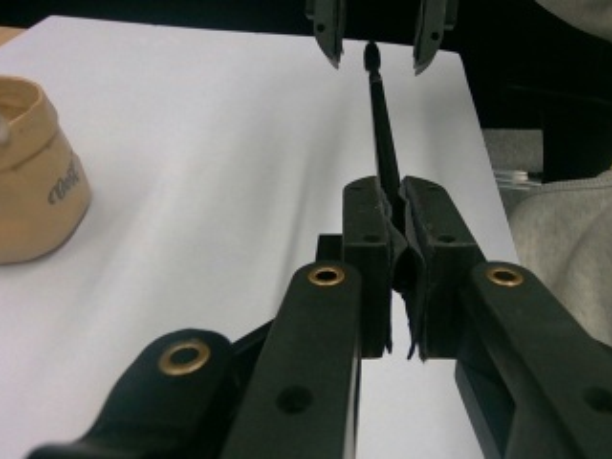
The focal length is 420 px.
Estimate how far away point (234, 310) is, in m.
0.231
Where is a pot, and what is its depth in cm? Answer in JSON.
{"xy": [16, 173], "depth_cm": 21.4}
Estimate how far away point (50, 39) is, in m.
0.475
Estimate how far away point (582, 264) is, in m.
0.274
